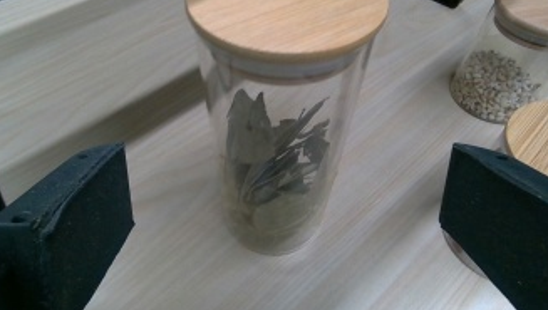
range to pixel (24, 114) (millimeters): 296
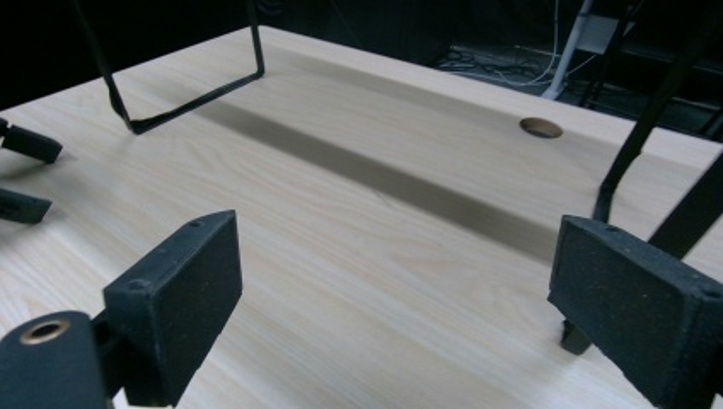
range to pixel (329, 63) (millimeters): 571
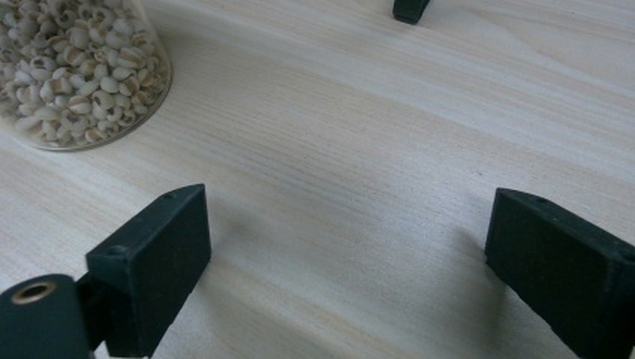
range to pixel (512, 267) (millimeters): 79
